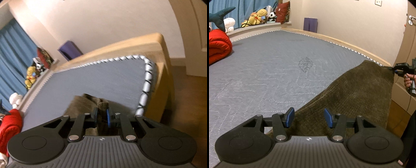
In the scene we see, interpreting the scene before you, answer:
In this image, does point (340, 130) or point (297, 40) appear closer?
point (340, 130)

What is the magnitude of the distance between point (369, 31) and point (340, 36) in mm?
407

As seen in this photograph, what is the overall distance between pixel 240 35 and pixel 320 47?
102.8cm

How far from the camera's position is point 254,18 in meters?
0.957

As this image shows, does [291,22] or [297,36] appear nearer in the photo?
[297,36]

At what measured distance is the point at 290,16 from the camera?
3.920 ft

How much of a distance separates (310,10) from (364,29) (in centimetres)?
86.9

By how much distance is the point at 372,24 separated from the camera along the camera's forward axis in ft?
2.561

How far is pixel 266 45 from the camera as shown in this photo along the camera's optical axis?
63.9 centimetres

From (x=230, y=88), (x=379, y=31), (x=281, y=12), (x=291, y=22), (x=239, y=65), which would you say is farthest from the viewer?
(x=291, y=22)

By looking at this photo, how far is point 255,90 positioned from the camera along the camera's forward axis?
0.266m

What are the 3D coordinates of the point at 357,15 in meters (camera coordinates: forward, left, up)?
(0.833, -0.580, 0.862)

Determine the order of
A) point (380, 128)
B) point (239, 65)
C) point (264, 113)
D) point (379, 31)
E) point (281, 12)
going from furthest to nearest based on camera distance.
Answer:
point (281, 12), point (379, 31), point (239, 65), point (264, 113), point (380, 128)

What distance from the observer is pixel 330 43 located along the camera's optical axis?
0.788m

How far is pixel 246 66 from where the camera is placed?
1.232 ft

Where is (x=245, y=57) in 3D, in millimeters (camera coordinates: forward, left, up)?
(461, 386, 169)

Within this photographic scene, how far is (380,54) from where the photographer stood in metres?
0.892

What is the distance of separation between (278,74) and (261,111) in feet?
0.556

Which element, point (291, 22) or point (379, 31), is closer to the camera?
point (379, 31)

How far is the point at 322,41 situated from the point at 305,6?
97.8cm

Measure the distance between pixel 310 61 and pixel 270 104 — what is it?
11.83 inches

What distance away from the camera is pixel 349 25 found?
0.972 meters

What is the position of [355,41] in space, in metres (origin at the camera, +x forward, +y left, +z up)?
(1.033, -0.583, 0.554)
